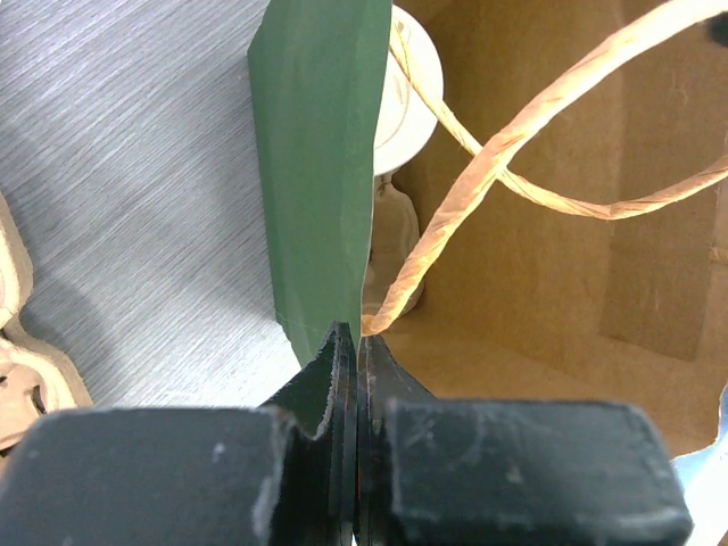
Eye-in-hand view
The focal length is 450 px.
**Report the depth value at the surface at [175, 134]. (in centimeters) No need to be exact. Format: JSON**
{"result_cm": 32}

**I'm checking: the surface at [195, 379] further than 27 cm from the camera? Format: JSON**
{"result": true}

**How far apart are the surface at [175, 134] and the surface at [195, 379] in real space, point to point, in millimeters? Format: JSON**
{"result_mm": 183}

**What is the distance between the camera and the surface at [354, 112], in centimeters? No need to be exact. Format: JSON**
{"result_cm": 12}

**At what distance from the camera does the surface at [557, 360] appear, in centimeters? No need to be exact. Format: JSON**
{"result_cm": 22}

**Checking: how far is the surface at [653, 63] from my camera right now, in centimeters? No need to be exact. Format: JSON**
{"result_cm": 16}

